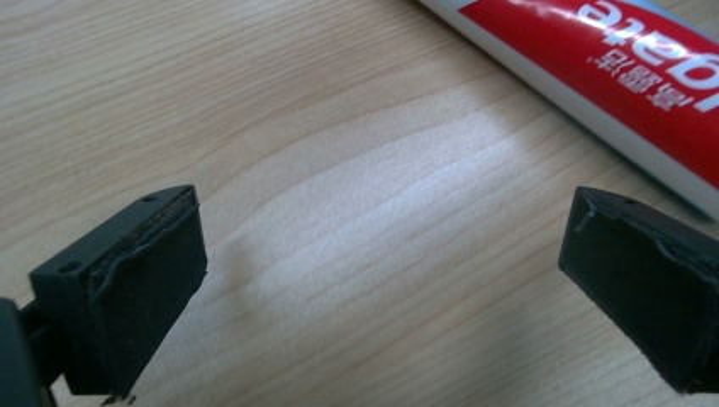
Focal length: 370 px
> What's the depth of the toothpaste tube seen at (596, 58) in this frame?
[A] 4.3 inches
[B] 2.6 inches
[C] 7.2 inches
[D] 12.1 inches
A
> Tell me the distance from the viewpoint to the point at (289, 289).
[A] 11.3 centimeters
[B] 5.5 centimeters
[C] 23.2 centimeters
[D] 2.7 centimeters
A
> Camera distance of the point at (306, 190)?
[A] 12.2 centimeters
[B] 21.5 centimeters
A
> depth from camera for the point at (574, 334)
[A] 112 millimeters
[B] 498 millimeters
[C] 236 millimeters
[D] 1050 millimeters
A
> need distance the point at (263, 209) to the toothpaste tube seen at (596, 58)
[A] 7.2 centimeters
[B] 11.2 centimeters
B
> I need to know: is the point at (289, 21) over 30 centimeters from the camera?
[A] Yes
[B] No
B
